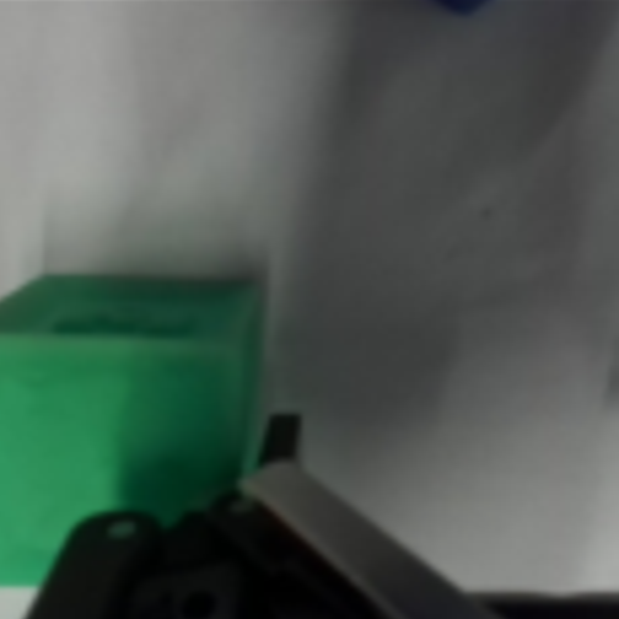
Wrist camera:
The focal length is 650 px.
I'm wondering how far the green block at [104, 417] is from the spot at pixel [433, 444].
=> That's roughly 9.7 cm.
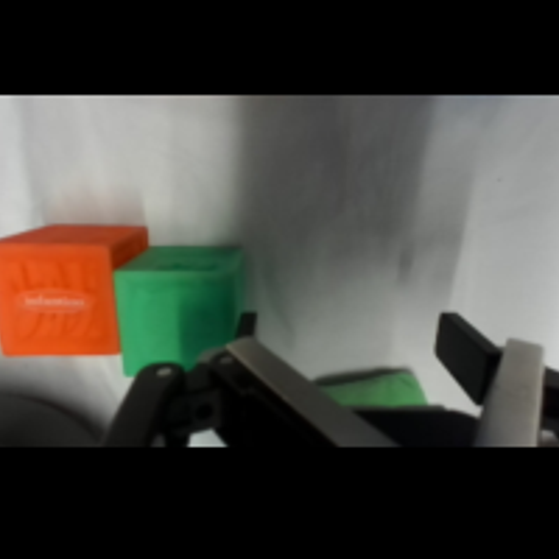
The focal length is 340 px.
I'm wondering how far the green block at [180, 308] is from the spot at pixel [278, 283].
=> That's roughly 7.0 cm.
